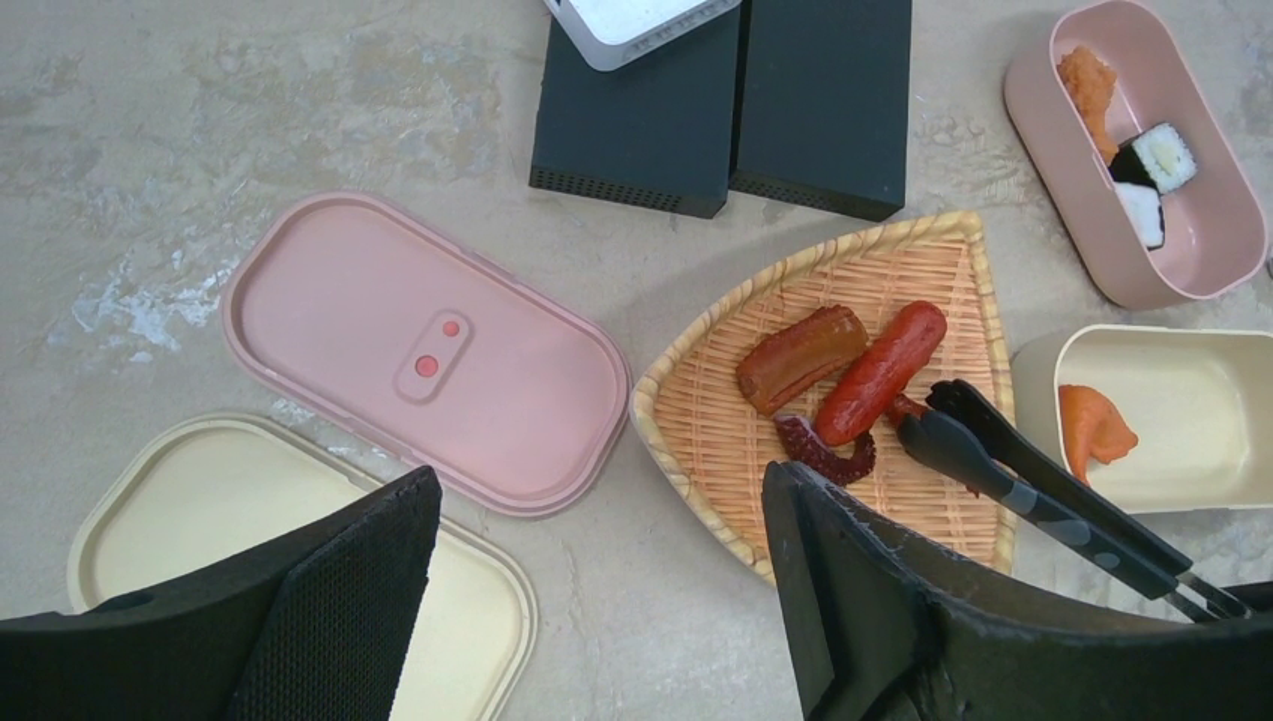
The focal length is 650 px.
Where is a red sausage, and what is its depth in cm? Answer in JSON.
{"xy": [881, 371], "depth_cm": 32.6}
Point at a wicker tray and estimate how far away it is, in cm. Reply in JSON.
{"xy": [908, 262], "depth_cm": 34.7}
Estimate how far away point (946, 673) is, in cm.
6.8
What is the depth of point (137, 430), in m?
0.28
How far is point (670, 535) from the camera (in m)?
0.32
